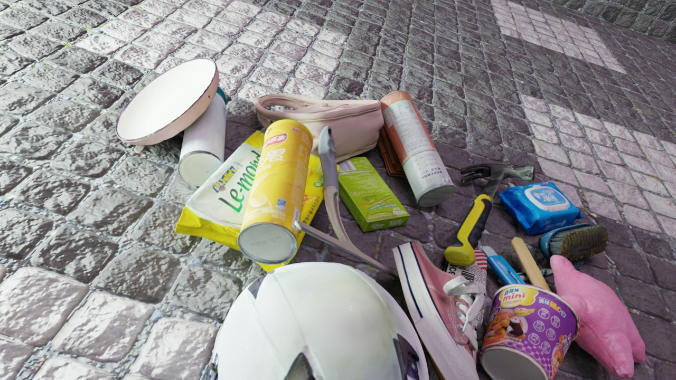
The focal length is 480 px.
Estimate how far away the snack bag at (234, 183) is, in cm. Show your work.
Edge pixels: (262, 132), (215, 242)
Physical size parallel to the image plane ≈ 17.5 cm
Size in pixels = √((262 − 215)² + (242 − 132)²) = 120 px
Depth = focal length × physical size / size in pixels = 480 × 17.5 / 120 = 70.0 cm
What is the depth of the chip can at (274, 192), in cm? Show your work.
Edge pixels: (298, 121), (261, 263)
Physical size parallel to the image plane ≈ 19.0 cm
Size in pixels = √((298 − 261)² + (263 − 121)²) = 147 px
Depth = focal length × physical size / size in pixels = 480 × 19.0 / 147 = 62.0 cm
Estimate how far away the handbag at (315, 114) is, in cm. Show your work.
Edge pixels: (256, 113), (384, 121)
Physical size parallel to the image plane ≈ 23.6 cm
Size in pixels = √((384 − 256)² + (121 − 113)²) = 128 px
Depth = focal length × physical size / size in pixels = 480 × 23.6 / 128 = 88.5 cm
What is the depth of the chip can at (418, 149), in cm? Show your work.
Edge pixels: (385, 95), (440, 203)
Physical size parallel to the image plane ≈ 21.8 cm
Size in pixels = √((440 − 385)² + (203 − 95)²) = 121 px
Depth = focal length × physical size / size in pixels = 480 × 21.8 / 121 = 86.5 cm
